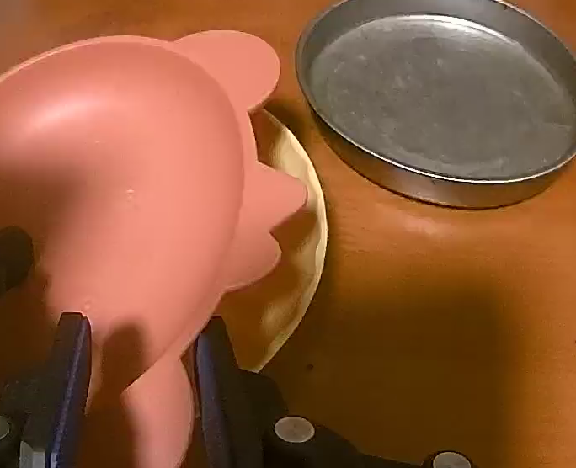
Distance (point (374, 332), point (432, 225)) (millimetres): 49
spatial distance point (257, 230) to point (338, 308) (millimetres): 58
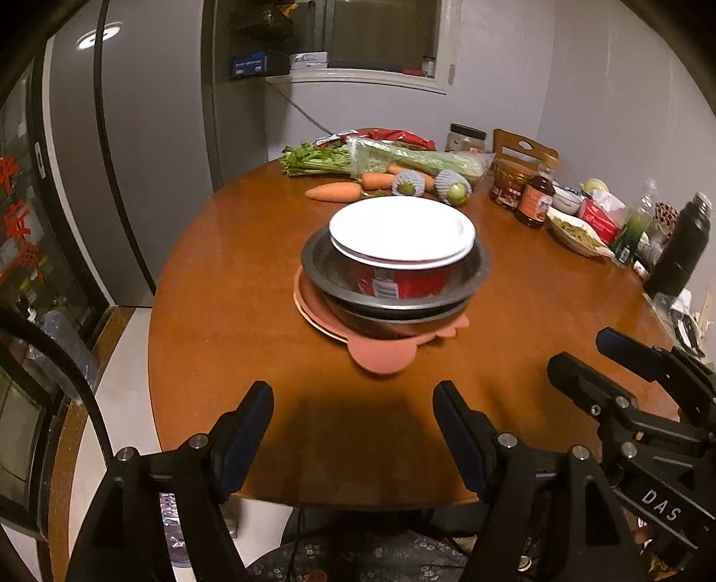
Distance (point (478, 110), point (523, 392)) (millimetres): 1550
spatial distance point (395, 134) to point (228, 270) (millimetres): 441
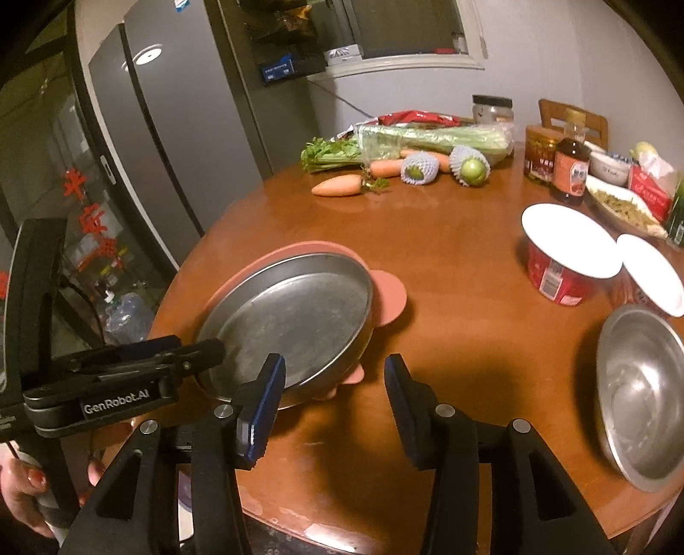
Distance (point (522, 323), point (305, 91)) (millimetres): 1440
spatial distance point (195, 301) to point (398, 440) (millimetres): 269
